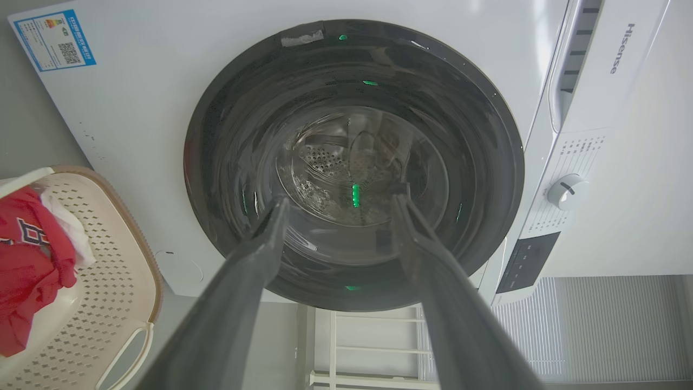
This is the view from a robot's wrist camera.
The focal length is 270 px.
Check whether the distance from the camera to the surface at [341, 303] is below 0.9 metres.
yes
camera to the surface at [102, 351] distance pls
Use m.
Approximately 0.397 metres.
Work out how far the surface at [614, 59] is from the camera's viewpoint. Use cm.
Looks like 32.5 centimetres.
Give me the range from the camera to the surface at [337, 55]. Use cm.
Roughly 31.0 centimetres from the viewpoint.
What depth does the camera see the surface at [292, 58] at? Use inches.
Roughly 12.3 inches from the viewpoint.
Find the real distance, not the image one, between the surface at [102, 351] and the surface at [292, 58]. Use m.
They're about 0.534 metres apart.
